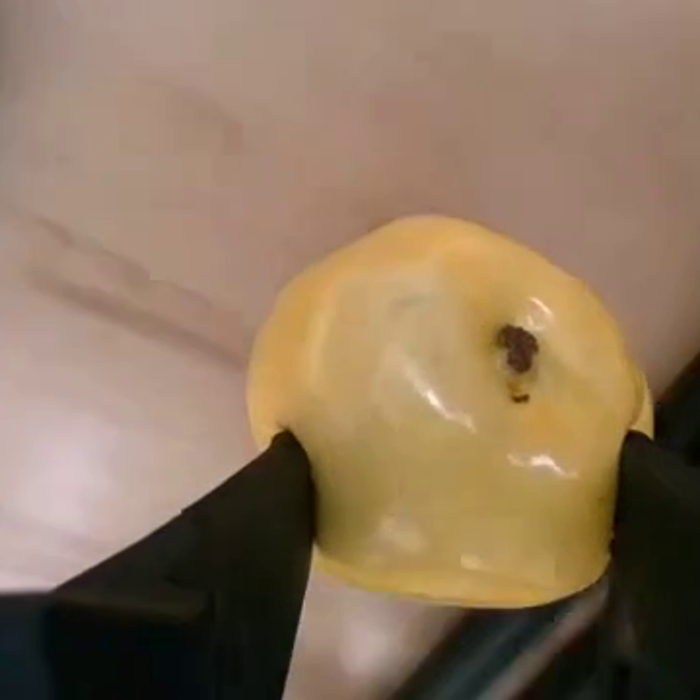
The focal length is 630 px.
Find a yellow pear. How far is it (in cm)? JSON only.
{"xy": [444, 372], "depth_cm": 8.8}
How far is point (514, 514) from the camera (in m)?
0.090
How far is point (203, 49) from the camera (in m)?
0.151
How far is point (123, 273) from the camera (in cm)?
17.2
